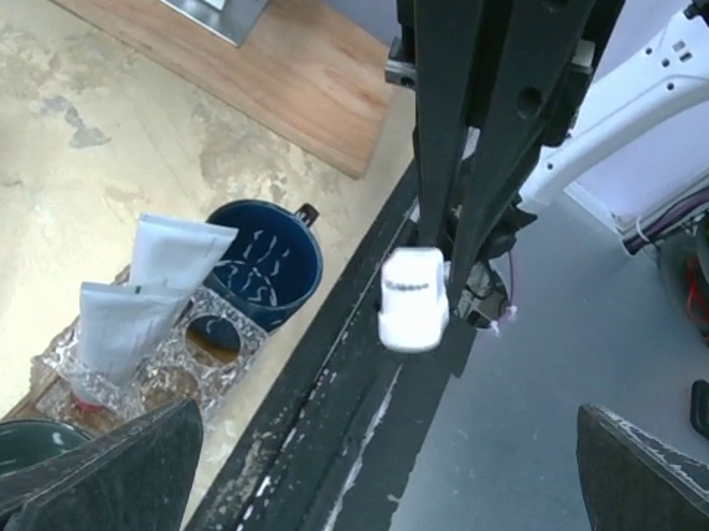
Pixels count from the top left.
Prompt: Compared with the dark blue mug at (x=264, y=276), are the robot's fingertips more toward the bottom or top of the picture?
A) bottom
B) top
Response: A)

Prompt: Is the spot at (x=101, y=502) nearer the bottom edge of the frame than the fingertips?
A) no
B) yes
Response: B)

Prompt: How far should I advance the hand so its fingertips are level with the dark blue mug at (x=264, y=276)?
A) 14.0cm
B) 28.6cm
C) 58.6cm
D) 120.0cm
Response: B)

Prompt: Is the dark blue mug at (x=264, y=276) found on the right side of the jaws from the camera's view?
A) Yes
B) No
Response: B)

